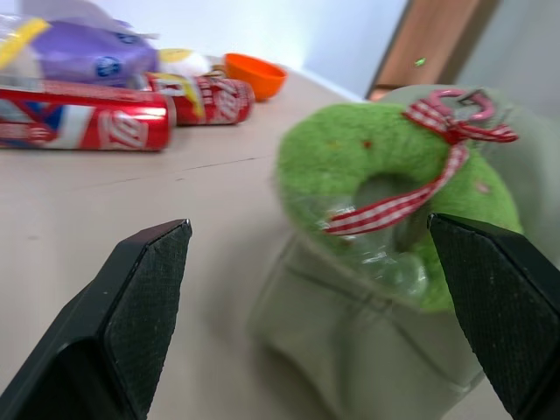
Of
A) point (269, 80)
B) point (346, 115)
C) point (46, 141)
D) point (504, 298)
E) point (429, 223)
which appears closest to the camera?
point (504, 298)

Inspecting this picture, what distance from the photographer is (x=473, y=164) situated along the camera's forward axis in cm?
12.5

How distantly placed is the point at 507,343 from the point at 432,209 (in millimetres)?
60

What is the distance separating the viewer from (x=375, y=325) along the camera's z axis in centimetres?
14.7

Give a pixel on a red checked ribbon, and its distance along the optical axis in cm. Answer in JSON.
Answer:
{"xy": [394, 206], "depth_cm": 11.7}

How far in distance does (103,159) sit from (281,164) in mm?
238

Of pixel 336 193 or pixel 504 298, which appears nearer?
pixel 504 298

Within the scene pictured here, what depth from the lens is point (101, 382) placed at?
0.192ft

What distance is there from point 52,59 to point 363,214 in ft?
1.14

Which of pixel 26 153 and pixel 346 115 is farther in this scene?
pixel 26 153

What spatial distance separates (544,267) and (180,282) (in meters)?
0.08

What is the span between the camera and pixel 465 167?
124mm

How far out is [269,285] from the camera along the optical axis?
171mm

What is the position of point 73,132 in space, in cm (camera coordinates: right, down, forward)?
(-17.3, -6.5, 28.6)

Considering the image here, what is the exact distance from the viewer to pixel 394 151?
5.14 inches

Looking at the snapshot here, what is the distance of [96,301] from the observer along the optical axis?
0.06 meters

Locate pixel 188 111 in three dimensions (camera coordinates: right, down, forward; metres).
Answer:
(-0.103, -0.112, 0.389)

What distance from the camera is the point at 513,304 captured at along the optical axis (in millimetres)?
66
